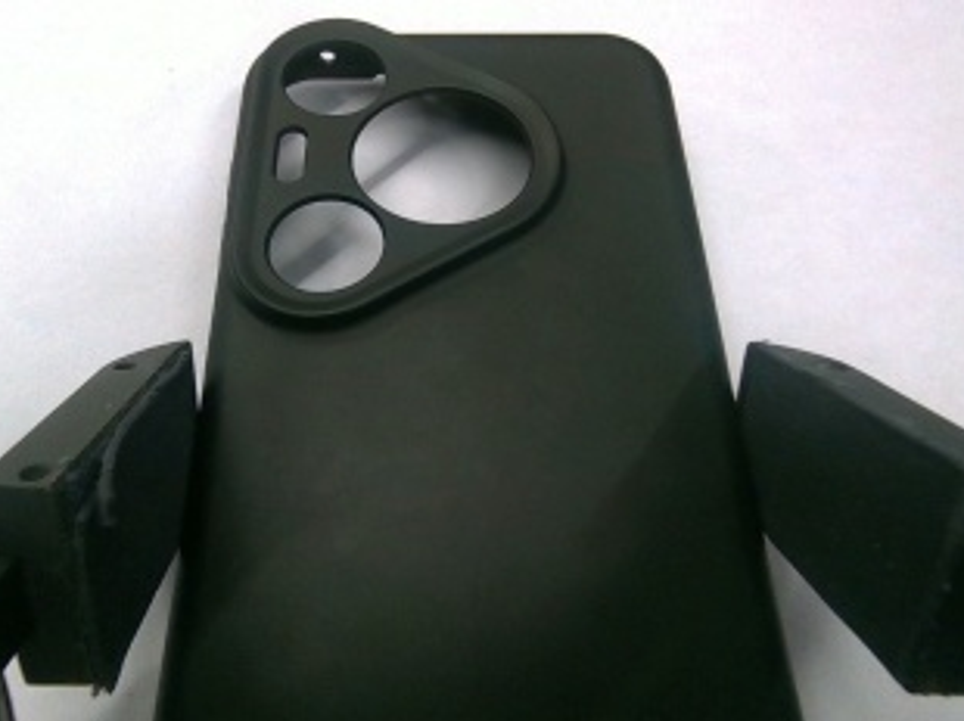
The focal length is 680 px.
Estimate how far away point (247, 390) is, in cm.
9.0
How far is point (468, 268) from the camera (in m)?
0.094
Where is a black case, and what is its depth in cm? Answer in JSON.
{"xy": [474, 567], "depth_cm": 8.0}
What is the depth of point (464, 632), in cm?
7.7
